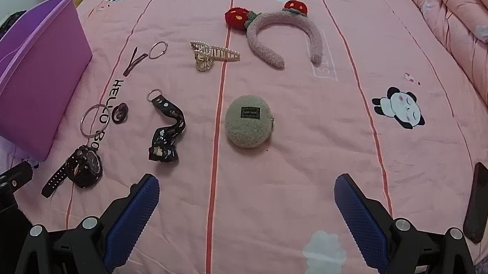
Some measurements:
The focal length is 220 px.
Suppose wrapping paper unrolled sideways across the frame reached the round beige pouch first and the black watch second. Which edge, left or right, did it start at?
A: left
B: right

B

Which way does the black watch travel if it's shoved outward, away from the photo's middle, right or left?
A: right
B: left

B

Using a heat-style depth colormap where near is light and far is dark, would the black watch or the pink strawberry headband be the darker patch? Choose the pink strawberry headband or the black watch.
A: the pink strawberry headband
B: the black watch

A

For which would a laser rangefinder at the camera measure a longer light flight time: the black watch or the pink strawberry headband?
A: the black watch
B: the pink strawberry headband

B

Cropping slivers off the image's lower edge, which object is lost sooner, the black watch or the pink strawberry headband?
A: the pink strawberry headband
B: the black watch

B

